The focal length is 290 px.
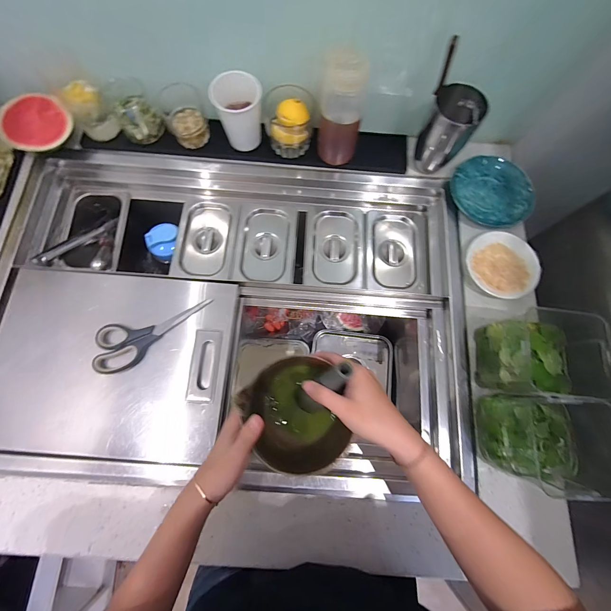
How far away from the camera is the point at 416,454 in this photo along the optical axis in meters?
0.274

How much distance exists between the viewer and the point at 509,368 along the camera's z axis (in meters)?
0.399

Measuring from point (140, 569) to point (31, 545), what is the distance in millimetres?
251

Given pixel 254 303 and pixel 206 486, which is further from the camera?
pixel 254 303

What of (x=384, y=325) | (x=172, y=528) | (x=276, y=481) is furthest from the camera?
(x=384, y=325)

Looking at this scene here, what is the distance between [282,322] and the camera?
0.708 meters

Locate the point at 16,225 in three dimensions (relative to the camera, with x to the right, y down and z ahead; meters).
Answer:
(-0.483, -0.134, 0.485)

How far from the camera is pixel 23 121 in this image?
48.3 centimetres

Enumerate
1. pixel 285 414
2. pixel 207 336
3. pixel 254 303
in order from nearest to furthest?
pixel 285 414
pixel 207 336
pixel 254 303

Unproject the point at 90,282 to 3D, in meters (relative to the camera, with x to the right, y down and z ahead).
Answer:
(-0.497, -0.053, 0.670)

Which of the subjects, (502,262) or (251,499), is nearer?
(251,499)

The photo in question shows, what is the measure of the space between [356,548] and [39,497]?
43.0 cm

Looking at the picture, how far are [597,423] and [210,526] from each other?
0.523 metres

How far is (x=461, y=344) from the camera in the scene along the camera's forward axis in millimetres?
453

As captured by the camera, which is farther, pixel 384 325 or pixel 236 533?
pixel 384 325

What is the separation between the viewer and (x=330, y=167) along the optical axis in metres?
0.546

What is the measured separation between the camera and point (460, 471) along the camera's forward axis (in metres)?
0.411

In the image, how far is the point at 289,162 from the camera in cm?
53.8

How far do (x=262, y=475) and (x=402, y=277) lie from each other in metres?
0.388

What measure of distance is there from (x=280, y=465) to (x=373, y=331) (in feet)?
1.487

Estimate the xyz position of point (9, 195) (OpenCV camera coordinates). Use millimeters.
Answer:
(-503, -187, 493)

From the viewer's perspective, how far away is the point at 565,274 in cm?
53.0

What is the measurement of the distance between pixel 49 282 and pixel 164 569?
0.599 m
